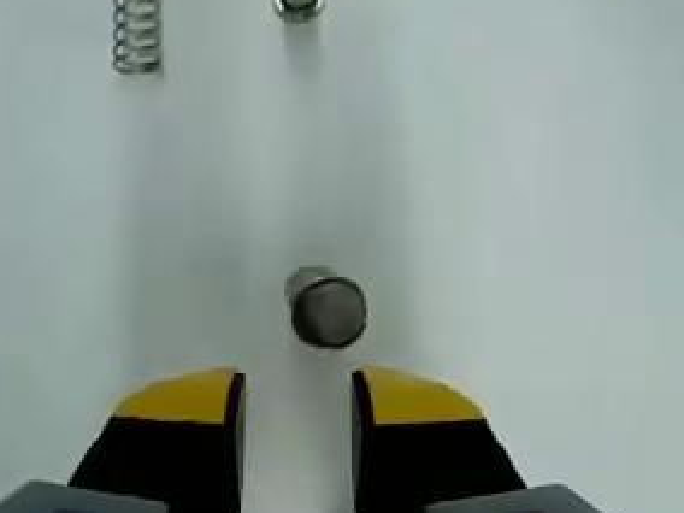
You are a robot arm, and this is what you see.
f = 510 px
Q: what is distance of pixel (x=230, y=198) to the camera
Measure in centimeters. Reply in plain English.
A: It's roughly 14.9 cm from the lens.
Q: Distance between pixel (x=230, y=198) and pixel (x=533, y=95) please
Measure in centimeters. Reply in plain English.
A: The distance is about 10.8 cm.
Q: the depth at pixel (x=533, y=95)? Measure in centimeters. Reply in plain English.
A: It's about 16.3 cm away.
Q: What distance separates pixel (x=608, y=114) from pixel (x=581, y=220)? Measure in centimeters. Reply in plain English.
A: Around 4.2 cm.
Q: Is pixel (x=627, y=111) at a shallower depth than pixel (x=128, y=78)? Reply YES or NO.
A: NO
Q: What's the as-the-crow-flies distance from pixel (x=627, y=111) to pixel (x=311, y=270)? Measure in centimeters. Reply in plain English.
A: 13.2 cm
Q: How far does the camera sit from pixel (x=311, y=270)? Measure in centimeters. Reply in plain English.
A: Somewhere near 15.2 cm.
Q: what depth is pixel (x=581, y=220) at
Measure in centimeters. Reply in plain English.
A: Somewhere near 16.4 cm.
